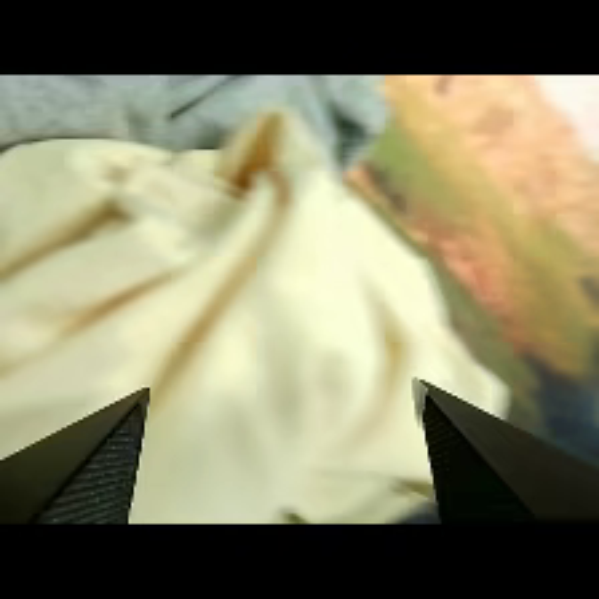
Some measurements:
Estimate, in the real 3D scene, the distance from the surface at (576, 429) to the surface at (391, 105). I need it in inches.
8.9
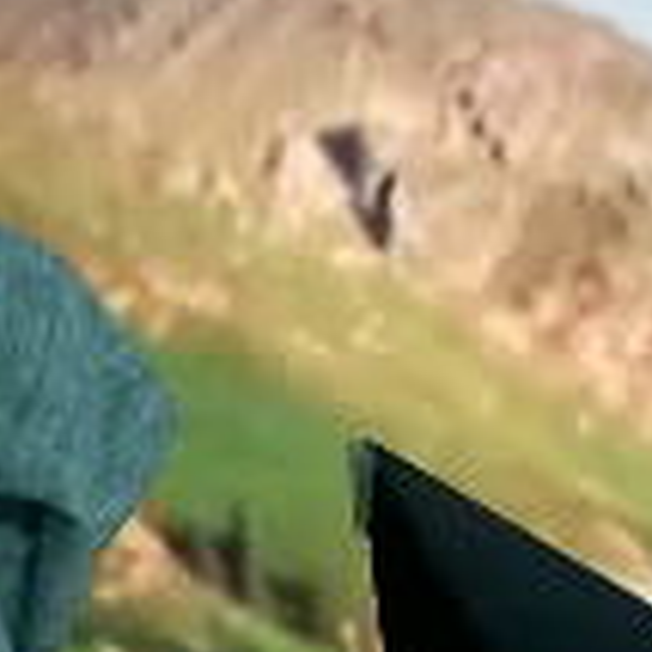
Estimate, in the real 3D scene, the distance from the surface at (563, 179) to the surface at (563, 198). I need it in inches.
0.2
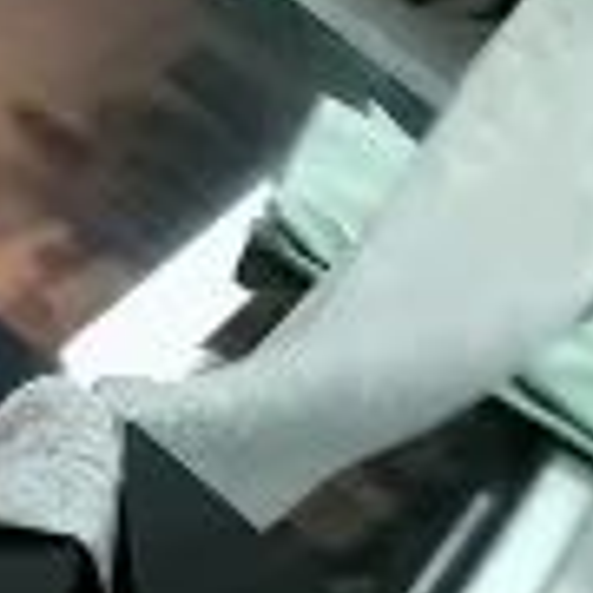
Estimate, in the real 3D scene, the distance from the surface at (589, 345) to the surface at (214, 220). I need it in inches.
10.9
